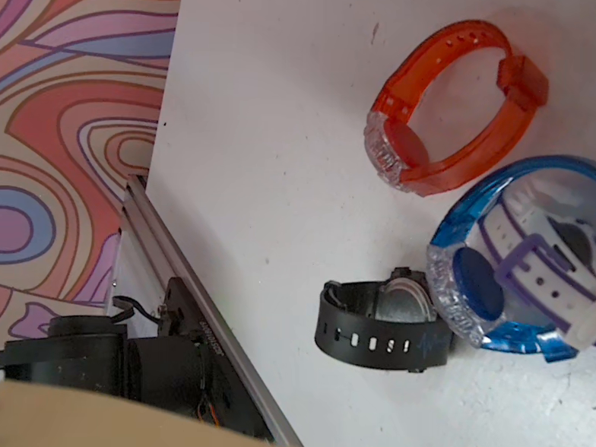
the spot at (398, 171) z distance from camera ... 24 cm
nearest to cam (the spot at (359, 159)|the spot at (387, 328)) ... The spot at (387, 328)
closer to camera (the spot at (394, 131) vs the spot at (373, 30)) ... The spot at (394, 131)
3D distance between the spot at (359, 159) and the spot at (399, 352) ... 13 cm
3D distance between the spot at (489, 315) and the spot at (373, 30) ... 18 cm
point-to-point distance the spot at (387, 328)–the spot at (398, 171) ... 7 cm
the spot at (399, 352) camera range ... 21 cm
